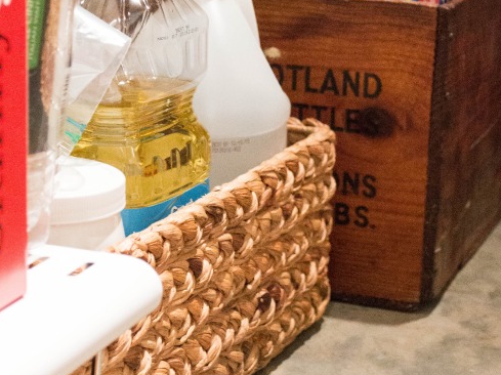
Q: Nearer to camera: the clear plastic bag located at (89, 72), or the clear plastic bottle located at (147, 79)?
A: The clear plastic bag.
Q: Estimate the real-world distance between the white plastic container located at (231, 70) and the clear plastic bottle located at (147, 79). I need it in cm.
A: About 9.2 centimetres.
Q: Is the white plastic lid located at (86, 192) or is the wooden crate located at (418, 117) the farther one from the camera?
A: The wooden crate.
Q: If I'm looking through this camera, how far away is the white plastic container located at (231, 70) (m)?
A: About 1.212 metres.
